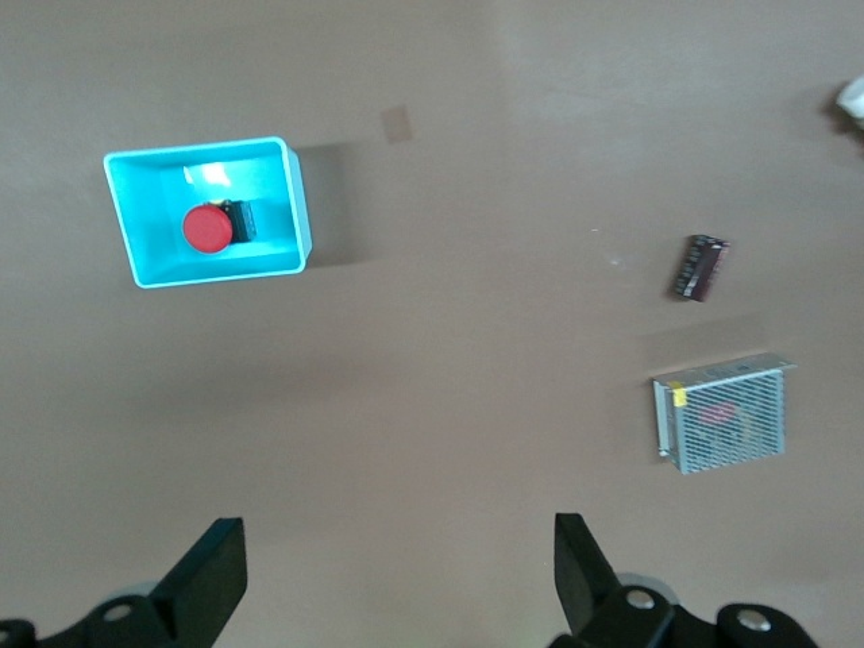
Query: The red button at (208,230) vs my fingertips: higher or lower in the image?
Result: Higher.
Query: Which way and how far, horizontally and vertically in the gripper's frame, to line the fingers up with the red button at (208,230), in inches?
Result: 6.8 in to the left / 4.7 in up.
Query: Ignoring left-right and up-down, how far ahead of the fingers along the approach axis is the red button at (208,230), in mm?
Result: ~264 mm.
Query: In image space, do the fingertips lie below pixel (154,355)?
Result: Yes.
